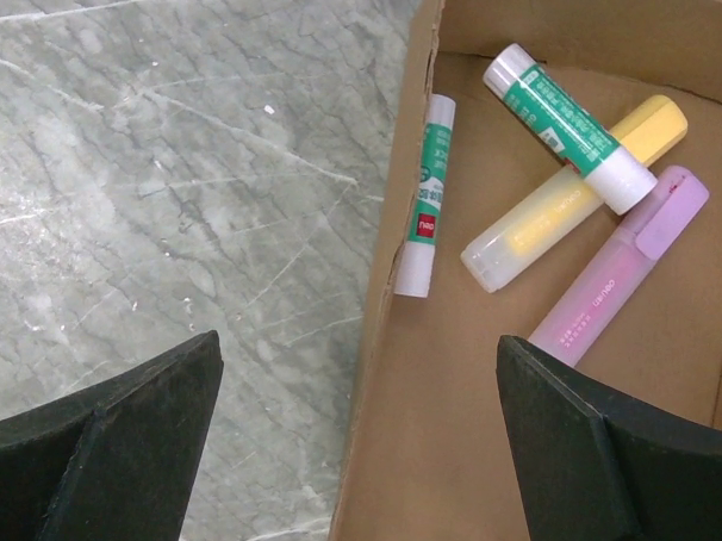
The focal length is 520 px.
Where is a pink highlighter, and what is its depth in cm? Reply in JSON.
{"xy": [615, 274], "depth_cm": 22.5}
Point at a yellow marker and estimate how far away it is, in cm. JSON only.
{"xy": [537, 227], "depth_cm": 21.7}
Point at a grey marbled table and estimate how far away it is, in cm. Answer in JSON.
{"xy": [104, 179], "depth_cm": 20.7}
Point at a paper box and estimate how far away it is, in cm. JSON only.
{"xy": [627, 48], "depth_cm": 21.0}
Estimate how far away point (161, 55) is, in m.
0.21
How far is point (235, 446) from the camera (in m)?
0.22
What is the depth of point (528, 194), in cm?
23.3
